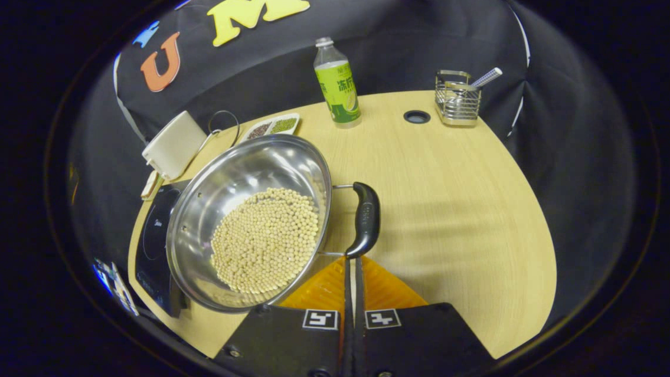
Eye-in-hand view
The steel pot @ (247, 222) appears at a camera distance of 255 mm.
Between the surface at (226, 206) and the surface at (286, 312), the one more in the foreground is the surface at (286, 312).
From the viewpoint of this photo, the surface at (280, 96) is 579 mm away.
